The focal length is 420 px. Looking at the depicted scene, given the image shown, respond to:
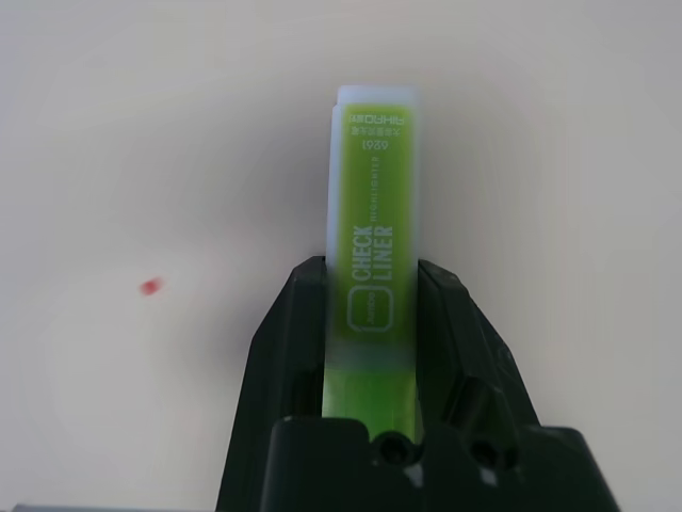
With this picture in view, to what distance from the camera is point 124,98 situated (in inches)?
5.14

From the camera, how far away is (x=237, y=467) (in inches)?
2.49

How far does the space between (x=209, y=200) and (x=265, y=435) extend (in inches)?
3.10

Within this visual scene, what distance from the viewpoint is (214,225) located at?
0.408 feet

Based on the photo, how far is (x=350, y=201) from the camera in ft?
0.361

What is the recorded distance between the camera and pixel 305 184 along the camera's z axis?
124 mm

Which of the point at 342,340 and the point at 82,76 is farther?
the point at 82,76

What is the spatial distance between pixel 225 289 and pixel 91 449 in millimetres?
61

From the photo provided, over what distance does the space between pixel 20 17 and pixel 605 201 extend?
189 mm

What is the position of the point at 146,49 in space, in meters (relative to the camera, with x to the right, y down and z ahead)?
(-0.061, -0.066, 0.132)

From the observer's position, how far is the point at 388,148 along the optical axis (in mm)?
110

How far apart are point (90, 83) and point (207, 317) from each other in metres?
0.083

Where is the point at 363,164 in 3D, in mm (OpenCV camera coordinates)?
(6, -25, 111)

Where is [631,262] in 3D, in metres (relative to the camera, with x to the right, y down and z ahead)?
(0.079, 0.001, 0.114)

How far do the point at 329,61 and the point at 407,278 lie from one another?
70 millimetres

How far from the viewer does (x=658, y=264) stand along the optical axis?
0.113 metres

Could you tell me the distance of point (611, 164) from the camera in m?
0.117

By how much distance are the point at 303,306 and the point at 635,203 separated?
96mm

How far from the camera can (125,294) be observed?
126mm
